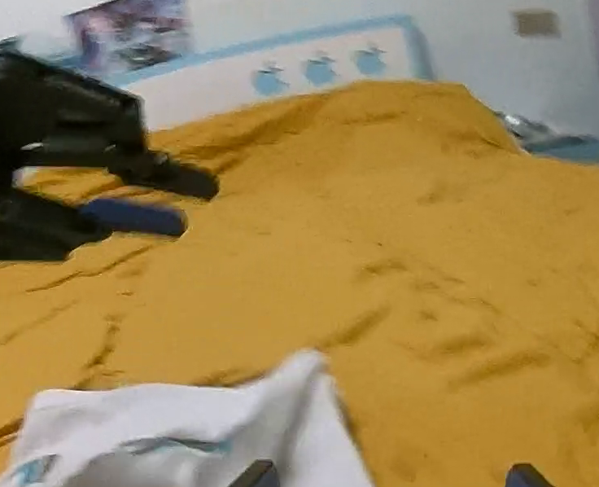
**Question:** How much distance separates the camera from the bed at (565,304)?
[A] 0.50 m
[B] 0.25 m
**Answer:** [A]

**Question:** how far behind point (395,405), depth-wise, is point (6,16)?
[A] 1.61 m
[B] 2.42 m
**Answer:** [A]

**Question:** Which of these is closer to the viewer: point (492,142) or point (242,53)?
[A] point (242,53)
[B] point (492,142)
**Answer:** [B]

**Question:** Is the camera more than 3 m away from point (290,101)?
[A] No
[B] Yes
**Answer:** [A]

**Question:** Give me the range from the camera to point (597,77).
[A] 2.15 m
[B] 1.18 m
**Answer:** [A]

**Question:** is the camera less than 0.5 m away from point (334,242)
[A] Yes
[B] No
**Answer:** [B]

